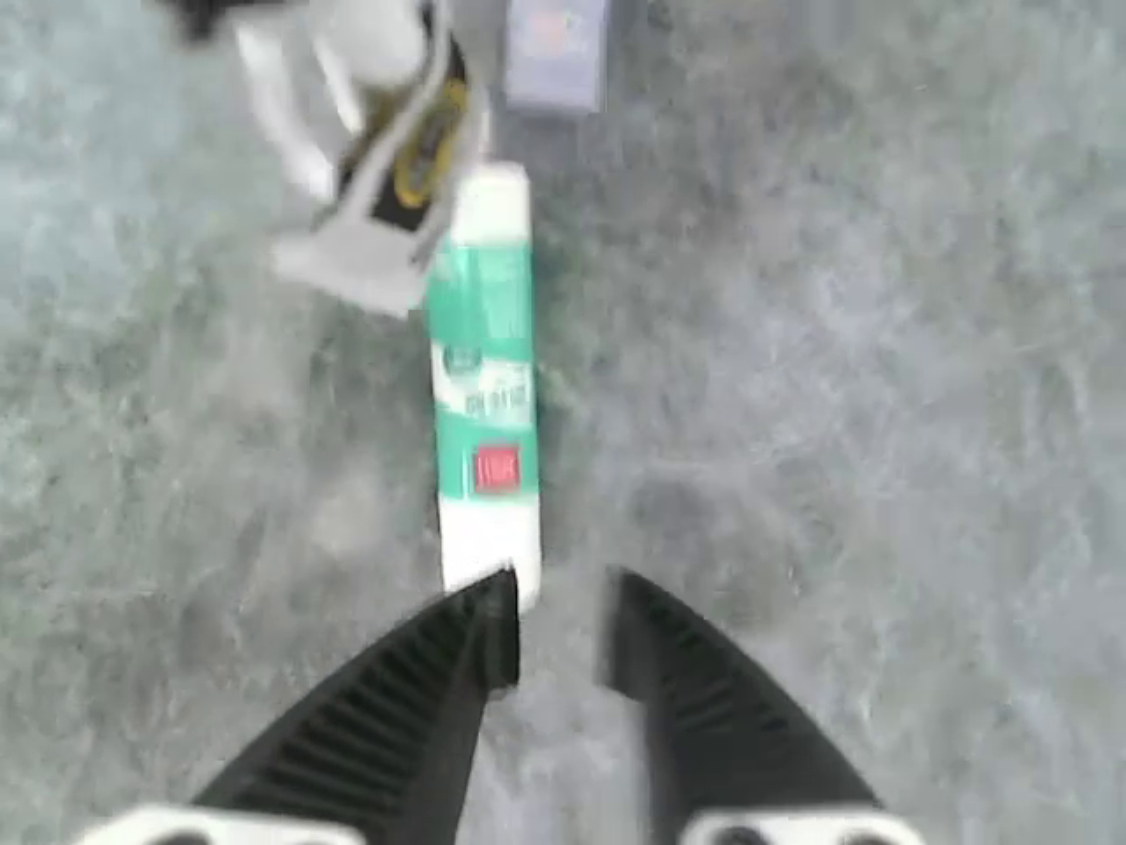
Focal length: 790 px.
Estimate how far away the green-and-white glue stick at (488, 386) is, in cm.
15.0
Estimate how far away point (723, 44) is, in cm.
16.2
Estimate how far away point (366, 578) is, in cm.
17.6
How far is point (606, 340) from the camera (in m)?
0.171
